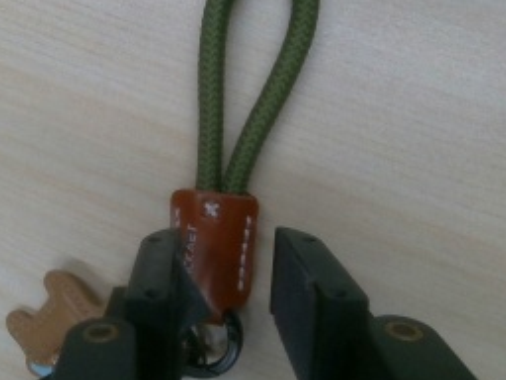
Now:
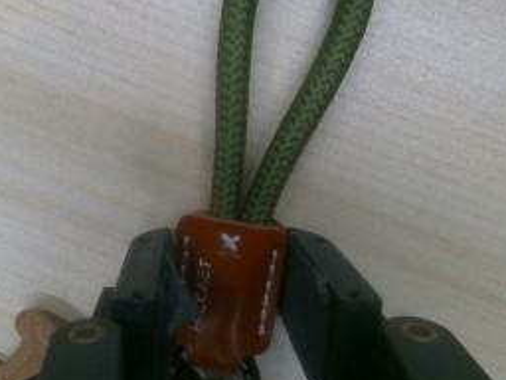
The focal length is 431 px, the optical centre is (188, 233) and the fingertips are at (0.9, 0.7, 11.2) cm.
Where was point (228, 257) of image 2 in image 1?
[210, 222]
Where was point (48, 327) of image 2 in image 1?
[69, 284]
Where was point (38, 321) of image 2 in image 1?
[62, 279]
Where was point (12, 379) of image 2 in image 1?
[39, 331]
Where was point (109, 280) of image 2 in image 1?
[118, 248]
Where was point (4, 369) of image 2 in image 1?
[34, 321]
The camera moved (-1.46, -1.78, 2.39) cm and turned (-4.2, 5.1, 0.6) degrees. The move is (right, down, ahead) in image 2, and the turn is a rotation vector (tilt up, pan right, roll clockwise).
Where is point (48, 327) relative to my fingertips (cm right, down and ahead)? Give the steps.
Same point in image 1: (69, 284)
Lens distortion: small
Corrected for the turn = (69, 284) rotated by (4.2, -5.1, -0.6) degrees = (28, 255)
Disparity in y = 255 - 327 = -72 px
Pixels from centre = 255 - 233 = 22 px
Depth = (focal length · move down - pixels from centre · move ahead) / disparity = (431 · (-1.78) - 22 · 2.39) / (-72) = (-767.18 - 52.58) / (-72) = -819.76 / (-72) = 11.4 cm
Right of the camera = (x - centre x) · depth / focal length = (48 - 188) · 11.4 / 431 = -3.7 cm
Down from the camera = (y - centre y) · depth / focal length = (327 - 233) · 11.4 / 431 = 2.5 cm
Offset = (right, down, depth) - fingertips = (-3.7, 2.5, 11.4) - (0.9, 0.7, 11.2) = (-4.6, 1.8, 0.2) cm
Between the fingers? no
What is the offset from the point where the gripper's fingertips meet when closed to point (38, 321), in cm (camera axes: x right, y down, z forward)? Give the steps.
Same point in image 1: (62, 279)
Lens distortion: small
Corrected for the turn = (62, 279) rotated by (4.2, -5.1, -0.6) degrees = (20, 250)
Disparity in y = 250 - 321 = -71 px
Pixels from centre = 250 - 233 = 17 px
Depth = (focal length · move down - pixels from centre · move ahead) / disparity = (431 · (-1.78) - 17 · 2.39) / (-71) = (-767.18 - 40.63) / (-71) = -807.81 / (-71) = 11.4 cm
Right of the camera = (x - centre x) · depth / focal length = (38 - 188) · 11.4 / 431 = -4.0 cm
Down from the camera = (y - centre y) · depth / focal length = (321 - 233) · 11.4 / 431 = 2.3 cm
Offset = (right, down, depth) - fingertips = (-4.0, 2.3, 11.4) - (0.9, 0.7, 11.2) = (-4.9, 1.6, 0.2) cm
Between the fingers? maybe
